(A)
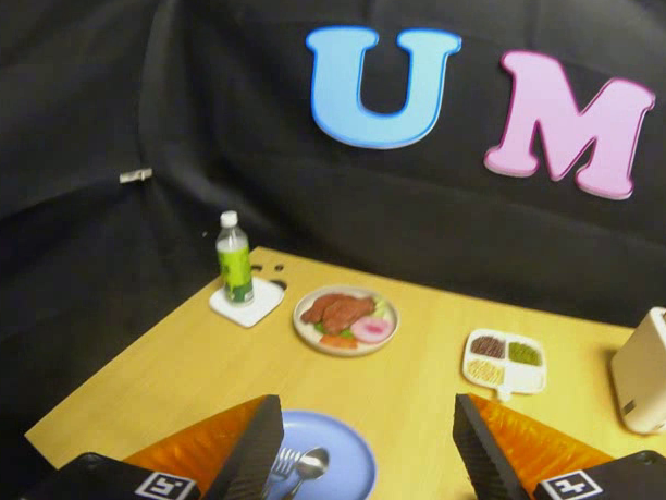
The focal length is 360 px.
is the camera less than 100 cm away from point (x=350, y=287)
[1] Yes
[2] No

[1] Yes

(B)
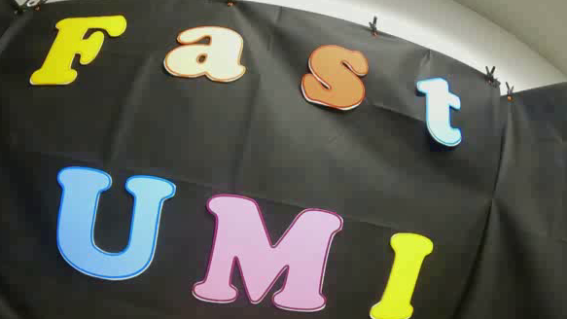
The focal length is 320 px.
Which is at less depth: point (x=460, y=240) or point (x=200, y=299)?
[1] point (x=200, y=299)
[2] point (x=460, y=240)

[1] point (x=200, y=299)

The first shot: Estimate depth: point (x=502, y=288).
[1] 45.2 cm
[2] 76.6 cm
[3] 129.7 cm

[2] 76.6 cm

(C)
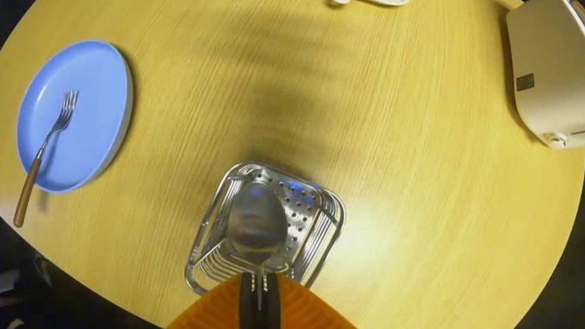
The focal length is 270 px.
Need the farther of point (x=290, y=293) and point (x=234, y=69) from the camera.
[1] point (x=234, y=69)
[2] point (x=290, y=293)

[1] point (x=234, y=69)

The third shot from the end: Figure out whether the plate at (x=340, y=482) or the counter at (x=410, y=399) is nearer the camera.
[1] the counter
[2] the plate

[2] the plate

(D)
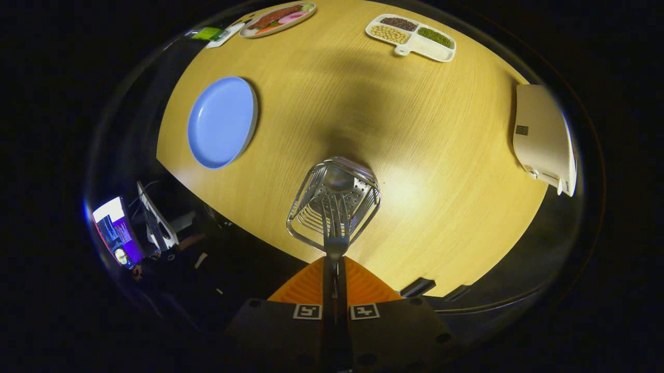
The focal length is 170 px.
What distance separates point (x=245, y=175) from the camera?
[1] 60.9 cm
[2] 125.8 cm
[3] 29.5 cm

[3] 29.5 cm

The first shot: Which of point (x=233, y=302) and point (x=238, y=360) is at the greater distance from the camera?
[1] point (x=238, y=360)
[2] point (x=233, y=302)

[2] point (x=233, y=302)

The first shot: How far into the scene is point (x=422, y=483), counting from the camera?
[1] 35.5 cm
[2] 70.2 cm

[1] 35.5 cm

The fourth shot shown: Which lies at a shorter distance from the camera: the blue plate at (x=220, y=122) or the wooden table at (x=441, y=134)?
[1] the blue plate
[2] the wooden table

[2] the wooden table

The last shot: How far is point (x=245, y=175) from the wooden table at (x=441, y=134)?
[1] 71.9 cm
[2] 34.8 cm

[2] 34.8 cm

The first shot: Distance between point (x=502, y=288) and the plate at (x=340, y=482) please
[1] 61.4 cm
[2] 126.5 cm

[1] 61.4 cm

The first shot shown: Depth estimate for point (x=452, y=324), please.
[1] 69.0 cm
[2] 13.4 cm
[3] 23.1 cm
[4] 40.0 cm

[1] 69.0 cm

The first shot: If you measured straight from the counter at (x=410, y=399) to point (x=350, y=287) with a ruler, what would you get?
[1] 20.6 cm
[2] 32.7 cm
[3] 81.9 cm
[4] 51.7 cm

[2] 32.7 cm

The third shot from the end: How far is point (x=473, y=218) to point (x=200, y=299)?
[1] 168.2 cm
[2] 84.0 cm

[2] 84.0 cm

